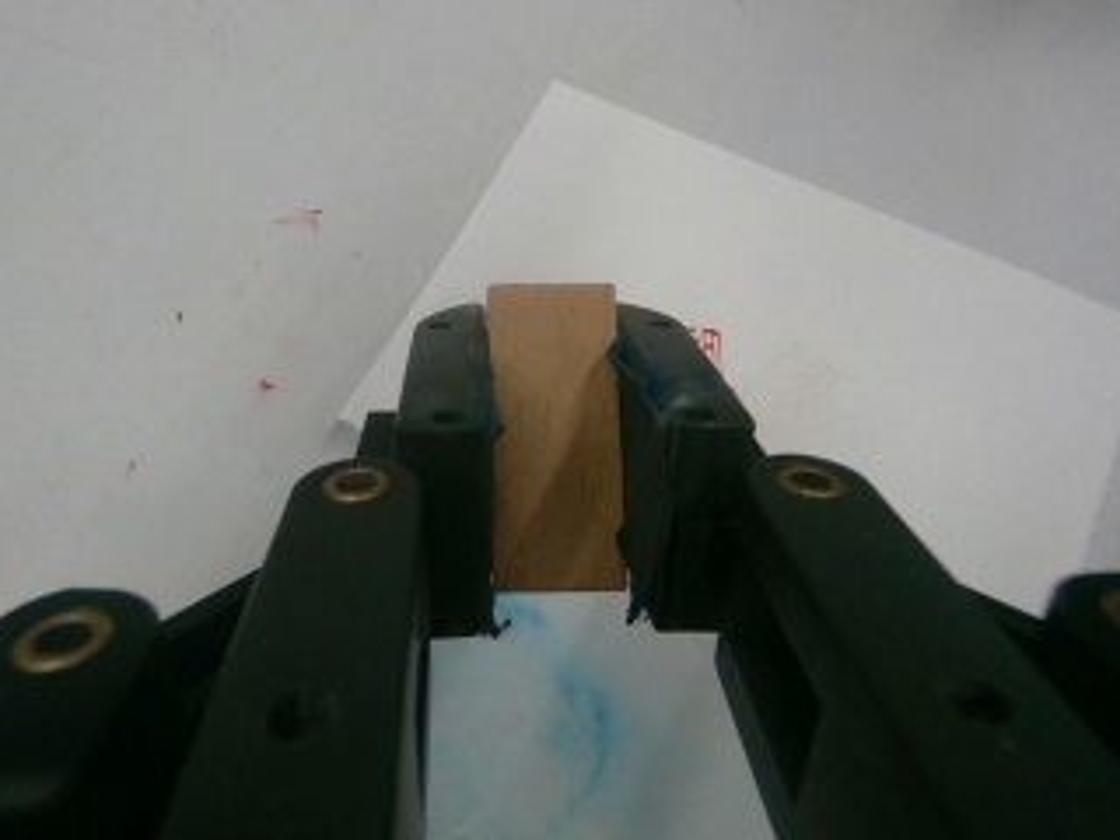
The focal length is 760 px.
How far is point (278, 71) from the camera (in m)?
0.197
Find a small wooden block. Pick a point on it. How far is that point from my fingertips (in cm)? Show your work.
Where the fingertips would meet: pixel (538, 387), depth ≈ 10.8 cm
Small wooden block: pixel (551, 323), depth ≈ 9.8 cm
Ahead = object depth − fingertip depth = 9.8 − 10.8 = -1.0 cm
Right of the fingertips ≈ 0.1 cm
Down from the fingertips ≈ -0.8 cm
Distance = √(ahead² + right² + down²) = √((-1.0)² + 0.1² + (-0.8)²) = 1.3 cm
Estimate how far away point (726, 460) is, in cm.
8.1
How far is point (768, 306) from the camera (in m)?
0.173
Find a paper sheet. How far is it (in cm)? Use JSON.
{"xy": [918, 365], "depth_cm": 16.7}
